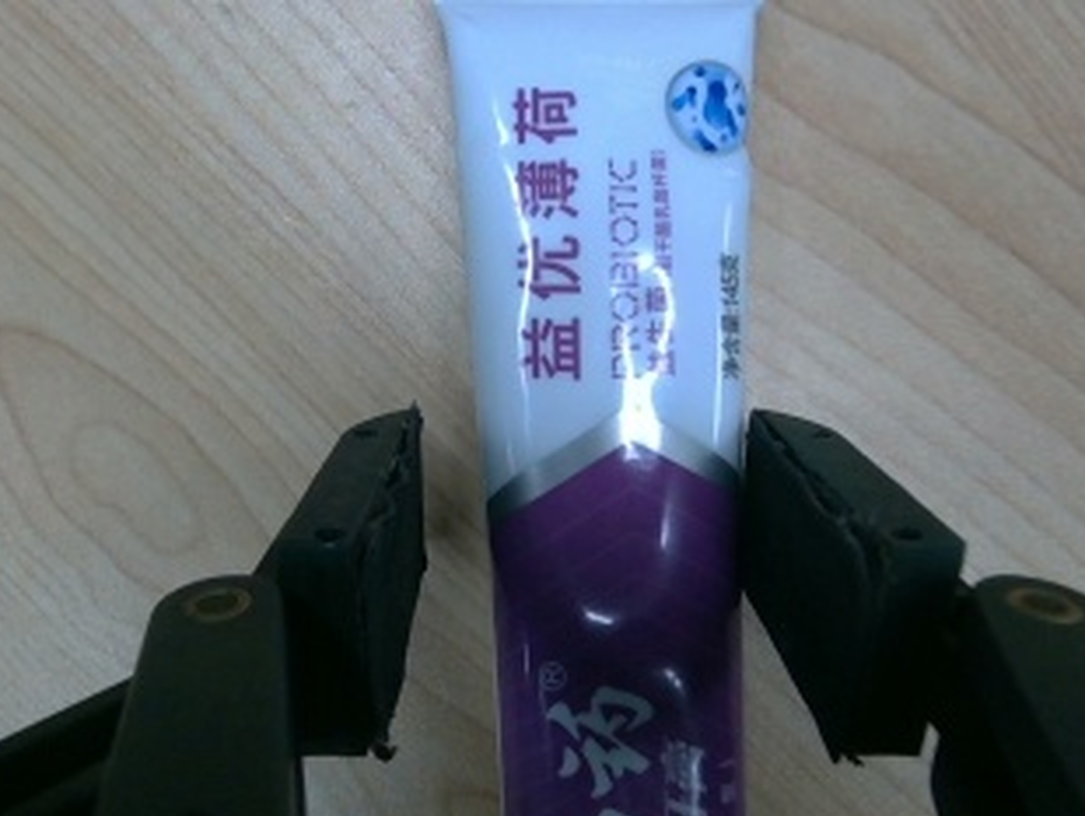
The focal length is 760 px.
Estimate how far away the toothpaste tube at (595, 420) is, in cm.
9.7
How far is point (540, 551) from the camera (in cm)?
9.5
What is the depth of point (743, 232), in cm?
10.2
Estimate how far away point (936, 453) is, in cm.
11.3
